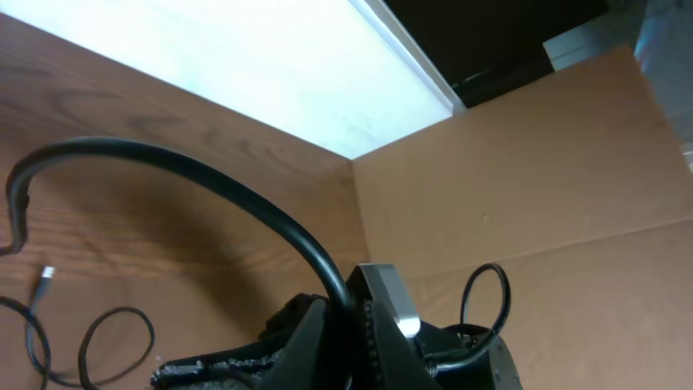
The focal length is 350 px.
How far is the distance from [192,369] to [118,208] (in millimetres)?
436

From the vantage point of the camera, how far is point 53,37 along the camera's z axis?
50.2cm

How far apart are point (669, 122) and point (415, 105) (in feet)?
1.750

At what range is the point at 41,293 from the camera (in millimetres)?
408

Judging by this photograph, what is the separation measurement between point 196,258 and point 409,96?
0.597m

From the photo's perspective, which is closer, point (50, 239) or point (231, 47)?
point (50, 239)

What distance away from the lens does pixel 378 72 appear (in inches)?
29.17

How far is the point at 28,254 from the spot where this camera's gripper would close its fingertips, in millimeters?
491

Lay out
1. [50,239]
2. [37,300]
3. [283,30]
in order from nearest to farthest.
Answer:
1. [37,300]
2. [50,239]
3. [283,30]

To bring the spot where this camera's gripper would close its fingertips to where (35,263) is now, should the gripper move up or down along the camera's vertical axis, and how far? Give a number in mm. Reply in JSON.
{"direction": "down", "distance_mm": 47}

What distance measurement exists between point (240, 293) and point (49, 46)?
47.6 cm

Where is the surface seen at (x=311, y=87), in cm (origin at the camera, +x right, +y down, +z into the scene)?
(-8.0, -22.8, 74.3)

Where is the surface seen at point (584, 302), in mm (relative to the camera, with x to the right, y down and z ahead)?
(519, 237, 769)

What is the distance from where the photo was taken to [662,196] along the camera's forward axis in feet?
2.357

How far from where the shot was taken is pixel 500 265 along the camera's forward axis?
0.868m

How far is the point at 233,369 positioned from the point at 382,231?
0.894m

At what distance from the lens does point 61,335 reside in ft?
1.351

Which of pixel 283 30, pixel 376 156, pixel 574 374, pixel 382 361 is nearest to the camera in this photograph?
pixel 382 361

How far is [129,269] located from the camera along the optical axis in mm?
496

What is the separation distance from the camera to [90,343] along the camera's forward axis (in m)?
0.432

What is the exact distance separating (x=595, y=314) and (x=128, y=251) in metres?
0.905

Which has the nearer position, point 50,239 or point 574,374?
point 50,239

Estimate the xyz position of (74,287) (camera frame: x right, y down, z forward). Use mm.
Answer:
(-344, 115, 435)

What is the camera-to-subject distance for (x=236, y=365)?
0.574 ft

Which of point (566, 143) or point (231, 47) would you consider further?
point (566, 143)

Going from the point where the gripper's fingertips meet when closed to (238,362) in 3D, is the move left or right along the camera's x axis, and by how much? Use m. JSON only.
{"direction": "left", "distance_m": 0.055}

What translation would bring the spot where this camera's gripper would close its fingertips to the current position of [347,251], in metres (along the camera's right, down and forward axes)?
(-0.004, 0.123, 0.884)
